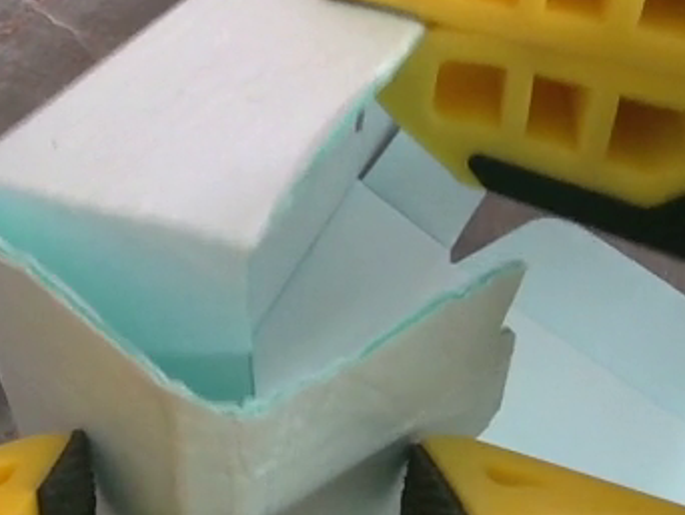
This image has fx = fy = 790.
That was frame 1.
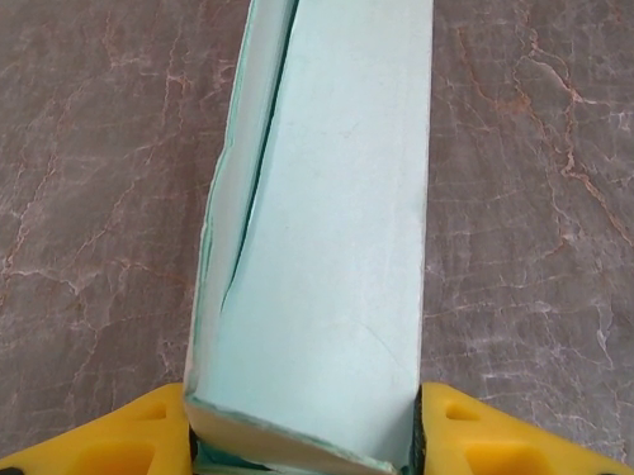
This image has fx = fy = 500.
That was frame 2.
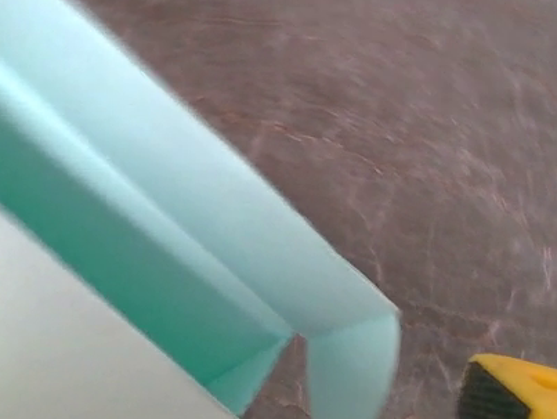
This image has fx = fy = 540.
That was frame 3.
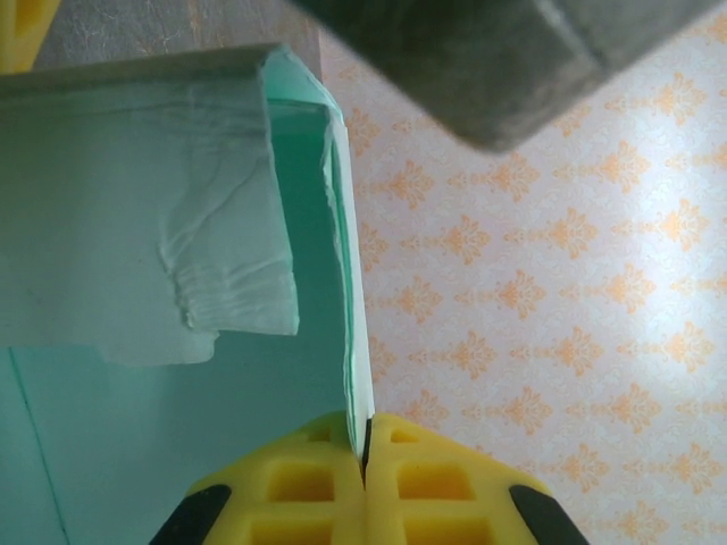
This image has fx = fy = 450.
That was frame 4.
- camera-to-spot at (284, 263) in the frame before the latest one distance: 14 cm.
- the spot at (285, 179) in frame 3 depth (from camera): 27 cm.
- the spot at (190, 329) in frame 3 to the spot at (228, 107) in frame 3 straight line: 14 cm.
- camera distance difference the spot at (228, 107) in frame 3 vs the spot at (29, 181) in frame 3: 13 cm.
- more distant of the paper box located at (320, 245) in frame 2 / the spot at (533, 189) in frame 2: The spot at (533, 189) in frame 2.
